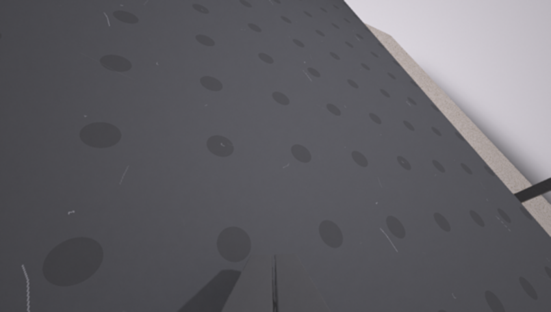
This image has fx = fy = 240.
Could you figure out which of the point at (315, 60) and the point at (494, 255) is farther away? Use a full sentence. Of the point at (315, 60) and the point at (494, 255), the more distant from the viewpoint is the point at (315, 60).
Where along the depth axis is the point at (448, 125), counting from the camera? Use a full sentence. The point at (448, 125) has a depth from the camera of 315 mm.
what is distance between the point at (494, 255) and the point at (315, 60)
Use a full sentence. The estimated distance from the point at (315, 60) to the point at (494, 255) is 224 mm.
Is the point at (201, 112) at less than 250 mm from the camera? yes
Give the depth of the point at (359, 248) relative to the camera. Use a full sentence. The z-distance from the camera to the point at (359, 248) is 129 mm.
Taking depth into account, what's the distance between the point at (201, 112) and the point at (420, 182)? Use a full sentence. As the crow flies, the point at (201, 112) to the point at (420, 182) is 176 mm.
